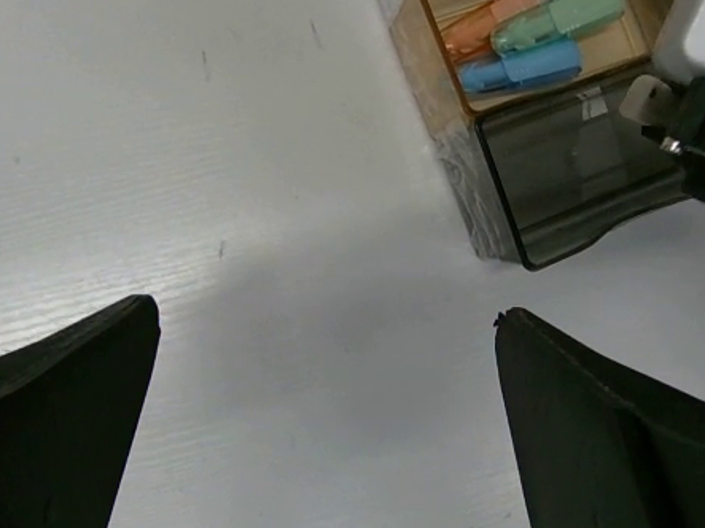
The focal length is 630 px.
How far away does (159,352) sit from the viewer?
328mm

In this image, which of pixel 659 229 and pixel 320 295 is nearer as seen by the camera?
pixel 320 295

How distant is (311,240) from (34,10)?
0.628ft

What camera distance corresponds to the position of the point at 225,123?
1.113 ft

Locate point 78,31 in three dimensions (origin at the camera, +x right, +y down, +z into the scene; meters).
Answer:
(-0.146, -0.125, 0.328)

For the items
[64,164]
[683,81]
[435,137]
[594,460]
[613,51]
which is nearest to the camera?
[594,460]

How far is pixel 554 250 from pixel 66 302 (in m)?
0.250

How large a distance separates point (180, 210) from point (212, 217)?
17 mm

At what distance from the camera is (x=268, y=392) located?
337 millimetres

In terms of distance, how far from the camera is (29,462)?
0.305 feet

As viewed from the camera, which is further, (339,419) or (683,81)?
(339,419)

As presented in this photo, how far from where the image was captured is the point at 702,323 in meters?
0.386

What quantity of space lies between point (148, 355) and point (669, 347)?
0.337 metres

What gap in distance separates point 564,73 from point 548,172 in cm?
5.8

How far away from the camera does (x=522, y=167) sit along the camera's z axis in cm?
36.7

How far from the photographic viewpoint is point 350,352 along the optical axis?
34.6 cm

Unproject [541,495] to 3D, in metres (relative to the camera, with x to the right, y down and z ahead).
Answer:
(0.035, 0.042, 0.115)

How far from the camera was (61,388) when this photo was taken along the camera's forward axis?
0.335 ft

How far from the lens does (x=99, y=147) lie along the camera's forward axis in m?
0.327

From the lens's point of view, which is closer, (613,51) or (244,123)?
(244,123)

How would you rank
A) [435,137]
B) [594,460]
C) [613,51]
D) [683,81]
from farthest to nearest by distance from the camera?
[613,51]
[435,137]
[683,81]
[594,460]

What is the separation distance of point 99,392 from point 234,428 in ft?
0.739

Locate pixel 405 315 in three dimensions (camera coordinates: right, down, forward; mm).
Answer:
(29, 29, 353)
